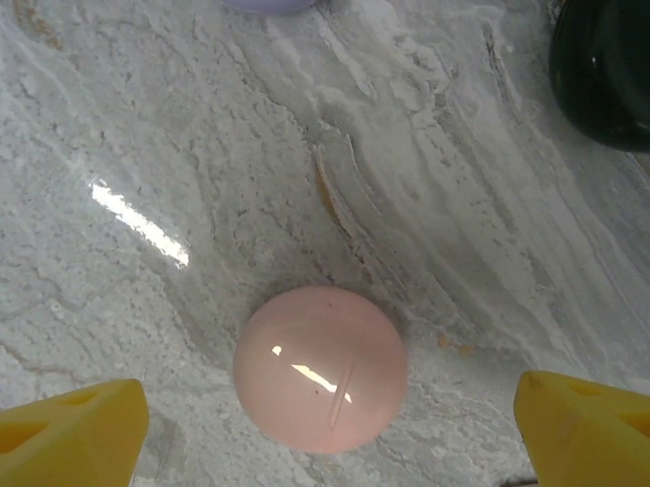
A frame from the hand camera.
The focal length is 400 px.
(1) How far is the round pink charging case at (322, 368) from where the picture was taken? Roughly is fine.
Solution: It's roughly 4 in from the lens.
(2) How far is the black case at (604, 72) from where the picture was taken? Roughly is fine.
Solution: It's roughly 3 in from the lens.
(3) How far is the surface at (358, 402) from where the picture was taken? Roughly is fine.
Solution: It's roughly 4 in from the lens.
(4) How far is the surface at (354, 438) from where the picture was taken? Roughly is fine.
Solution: It's roughly 4 in from the lens.
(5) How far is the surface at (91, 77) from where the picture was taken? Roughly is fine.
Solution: It's roughly 4 in from the lens.
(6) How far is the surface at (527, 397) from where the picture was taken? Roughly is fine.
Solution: It's roughly 4 in from the lens.
